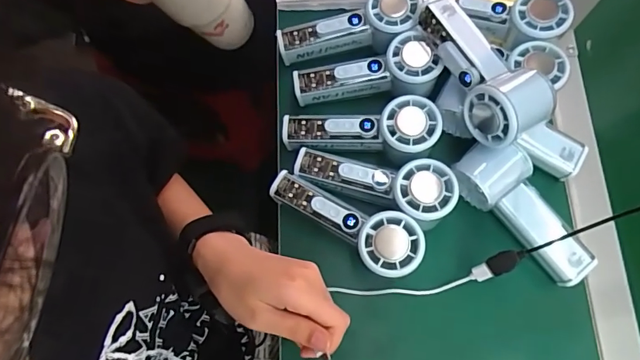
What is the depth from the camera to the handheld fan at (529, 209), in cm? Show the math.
Edge pixels: (469, 149), (591, 270)
Real size across the view ≈ 16.3 cm
Size in the image = √((591 - 469)² + (270 - 149)²) = 172 px
Focal length ≈ 450 px
Distance from the camera = focal length × real size / size in the image = 450 × 16.3 / 172 = 42.6 cm
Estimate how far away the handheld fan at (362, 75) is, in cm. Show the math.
Edge pixels: (292, 73), (441, 61)
Real size across the view ≈ 15.3 cm
Size in the image = √((441 - 292)² + (73 - 61)²) = 149 px
Distance from the camera = focal length × real size / size in the image = 450 × 15.3 / 149 = 46.2 cm
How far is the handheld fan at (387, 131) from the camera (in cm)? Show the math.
Edge pixels: (285, 146), (442, 120)
Real size across the view ≈ 15.7 cm
Size in the image = √((442 - 285)² + (146 - 120)²) = 159 px
Distance from the camera = focal length × real size / size in the image = 450 × 15.7 / 159 = 44.4 cm
